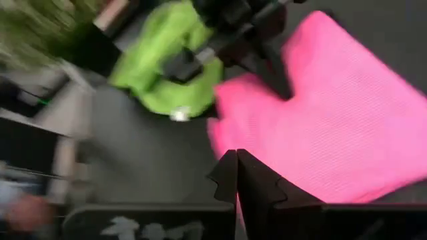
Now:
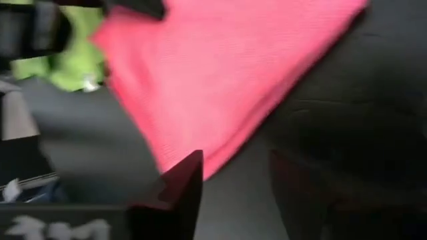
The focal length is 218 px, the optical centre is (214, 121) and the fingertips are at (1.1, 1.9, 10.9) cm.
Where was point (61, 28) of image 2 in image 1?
[197, 71]
